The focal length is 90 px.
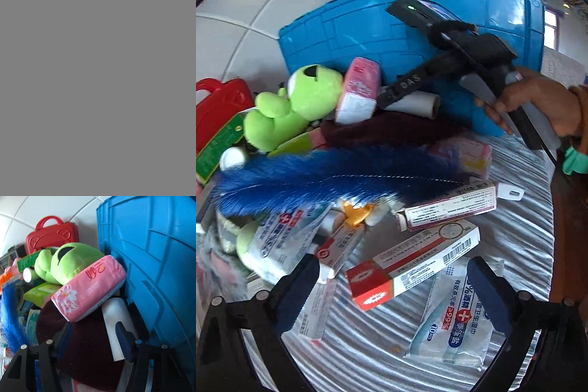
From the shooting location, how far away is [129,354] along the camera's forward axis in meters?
0.064

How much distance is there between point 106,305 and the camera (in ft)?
0.514

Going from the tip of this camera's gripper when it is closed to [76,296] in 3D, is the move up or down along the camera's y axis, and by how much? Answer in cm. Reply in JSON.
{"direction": "up", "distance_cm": 4.0}

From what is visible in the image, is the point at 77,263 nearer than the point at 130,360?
No

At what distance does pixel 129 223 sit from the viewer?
88mm

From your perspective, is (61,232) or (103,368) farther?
(61,232)

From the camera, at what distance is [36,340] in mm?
134

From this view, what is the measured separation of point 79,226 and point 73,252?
19.82 inches

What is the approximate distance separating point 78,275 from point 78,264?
0.110 ft

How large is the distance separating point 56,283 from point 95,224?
516mm

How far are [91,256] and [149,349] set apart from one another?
18.4cm

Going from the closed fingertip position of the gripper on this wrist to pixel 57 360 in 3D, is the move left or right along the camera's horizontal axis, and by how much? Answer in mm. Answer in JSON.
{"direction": "left", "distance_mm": 29}

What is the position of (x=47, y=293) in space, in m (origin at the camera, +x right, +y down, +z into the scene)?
(-0.124, -0.003, 0.207)

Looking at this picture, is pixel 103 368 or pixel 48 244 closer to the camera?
pixel 103 368

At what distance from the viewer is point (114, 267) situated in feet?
0.453

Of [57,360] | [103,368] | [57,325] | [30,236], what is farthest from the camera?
[30,236]

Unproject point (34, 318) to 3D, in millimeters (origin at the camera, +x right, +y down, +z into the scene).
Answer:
(-137, 52, 163)

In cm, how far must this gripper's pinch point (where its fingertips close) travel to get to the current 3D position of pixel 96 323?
2.8

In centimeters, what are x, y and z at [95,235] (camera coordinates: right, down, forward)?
(-1.1, -40.4, 55.3)

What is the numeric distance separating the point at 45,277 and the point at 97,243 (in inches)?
19.66

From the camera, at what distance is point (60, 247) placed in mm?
163

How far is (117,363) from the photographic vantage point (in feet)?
0.373

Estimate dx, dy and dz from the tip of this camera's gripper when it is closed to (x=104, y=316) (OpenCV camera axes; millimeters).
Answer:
(15, -6, 27)

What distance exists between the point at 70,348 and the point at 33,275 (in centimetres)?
26.2

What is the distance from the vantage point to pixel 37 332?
0.132 m

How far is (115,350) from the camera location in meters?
0.109

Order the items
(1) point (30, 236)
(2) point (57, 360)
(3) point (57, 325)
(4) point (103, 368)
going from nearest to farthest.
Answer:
(2) point (57, 360), (4) point (103, 368), (3) point (57, 325), (1) point (30, 236)
